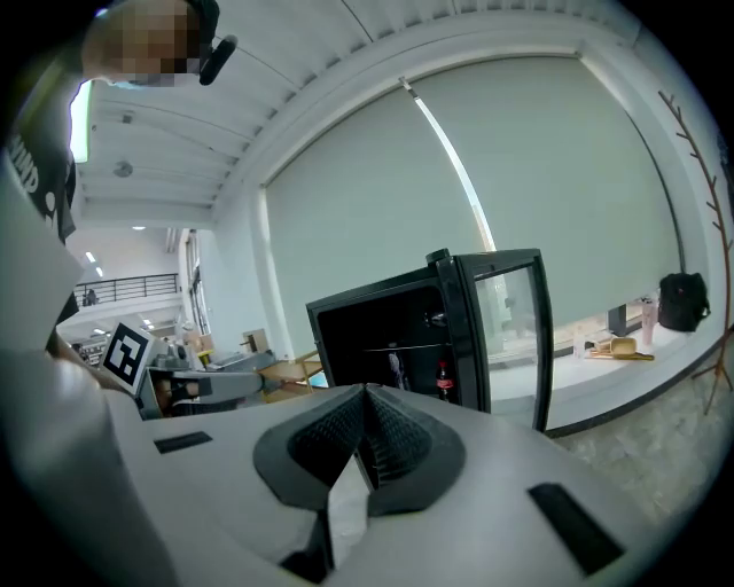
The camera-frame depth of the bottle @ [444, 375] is 51.9 centimetres.
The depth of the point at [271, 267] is 161.1 centimetres.
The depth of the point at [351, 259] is 122.6 centimetres.
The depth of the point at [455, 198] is 87.6 centimetres.
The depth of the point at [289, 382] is 143.4 centimetres.
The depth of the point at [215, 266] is 210.5 centimetres.
